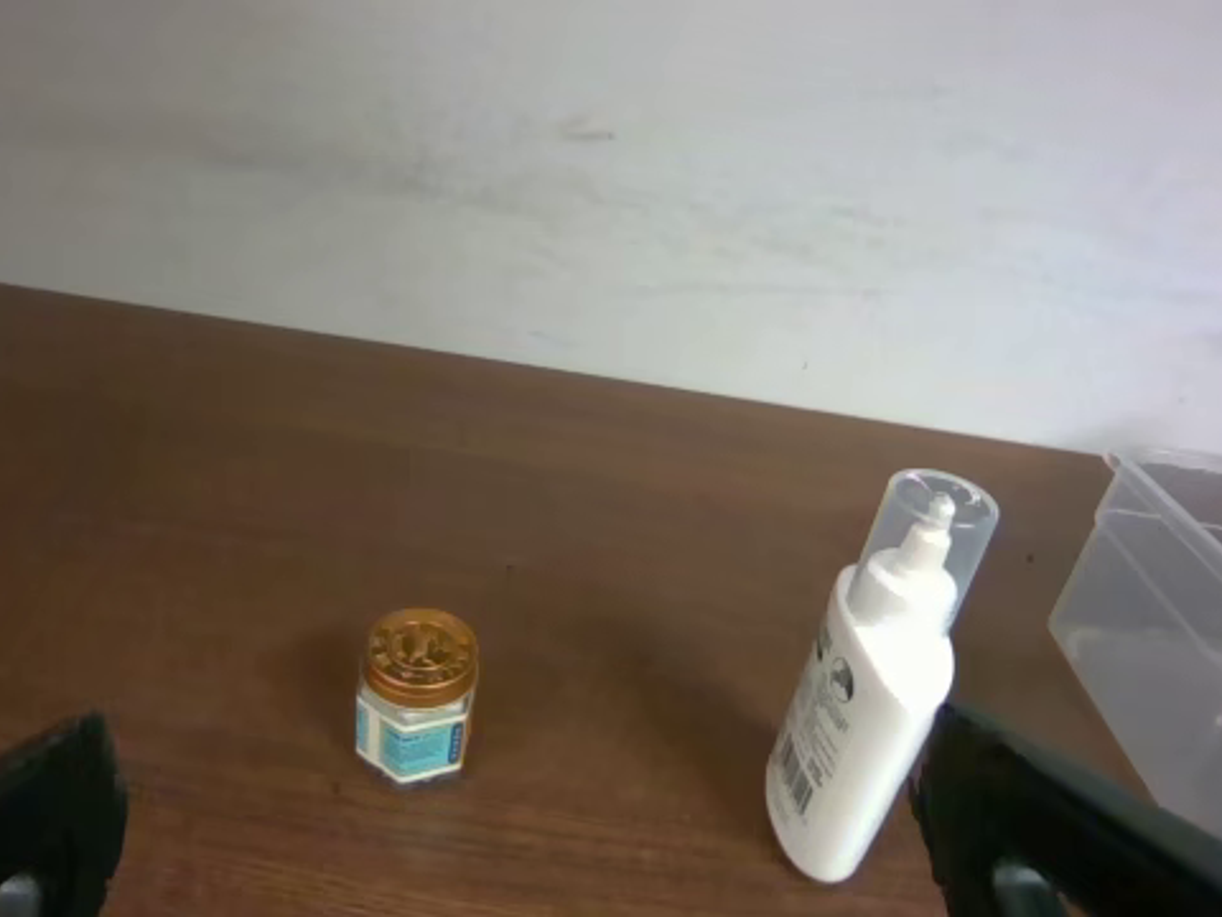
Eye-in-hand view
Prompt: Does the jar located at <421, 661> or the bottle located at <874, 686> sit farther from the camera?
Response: jar

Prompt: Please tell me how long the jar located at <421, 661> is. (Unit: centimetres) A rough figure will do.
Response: 6

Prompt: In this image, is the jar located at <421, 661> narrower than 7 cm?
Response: yes

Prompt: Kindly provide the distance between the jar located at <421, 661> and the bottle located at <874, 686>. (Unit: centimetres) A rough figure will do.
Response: 14

